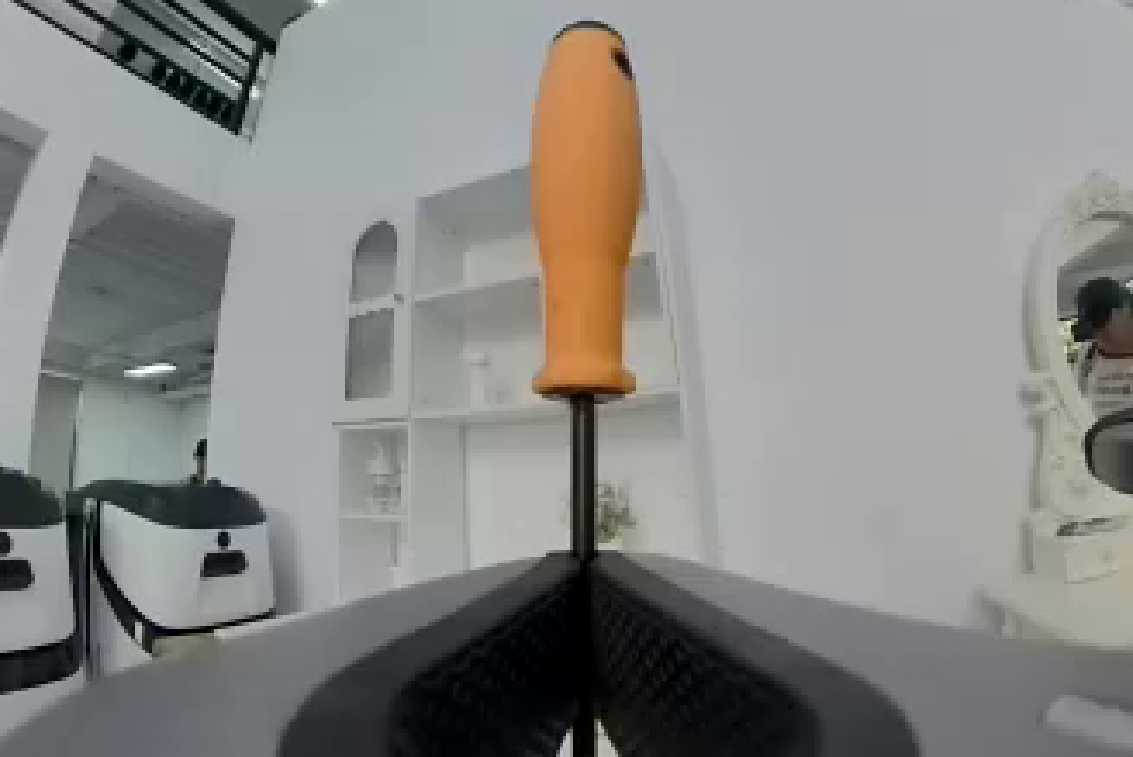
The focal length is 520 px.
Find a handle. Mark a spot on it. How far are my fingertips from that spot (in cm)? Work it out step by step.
Where the fingertips would meet: at (609, 551), depth ≈ 11.0 cm
Handle: at (585, 101), depth ≈ 11.8 cm
Forward = object depth - fingertip depth = 11.8 - 11.0 = 0.8 cm
Right of the fingertips ≈ -0.5 cm
Down from the fingertips ≈ -10.3 cm
Total distance = √(forward² + right² + down²) = √(0.8² + (-0.5)² + (-10.3)²) = 10.3 cm
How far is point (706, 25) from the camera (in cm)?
151.8
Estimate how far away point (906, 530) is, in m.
0.991
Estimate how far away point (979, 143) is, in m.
1.119
